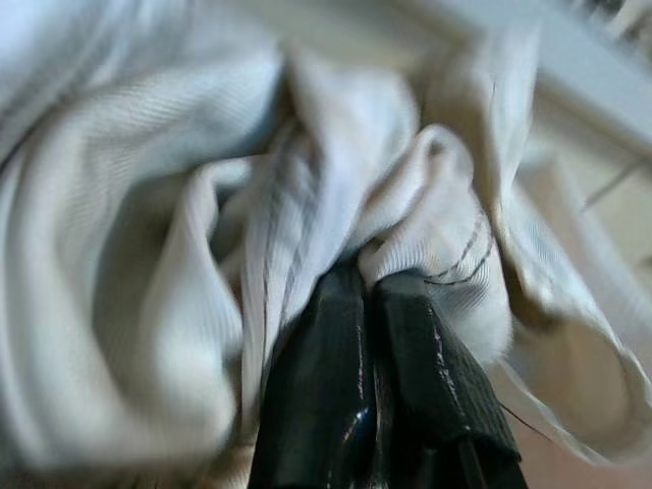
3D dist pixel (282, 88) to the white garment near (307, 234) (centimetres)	4
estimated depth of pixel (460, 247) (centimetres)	10
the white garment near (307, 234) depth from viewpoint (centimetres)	8
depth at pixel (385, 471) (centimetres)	6
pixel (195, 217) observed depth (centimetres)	7
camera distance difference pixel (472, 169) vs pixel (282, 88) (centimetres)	3
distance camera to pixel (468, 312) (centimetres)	10
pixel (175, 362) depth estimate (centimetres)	6
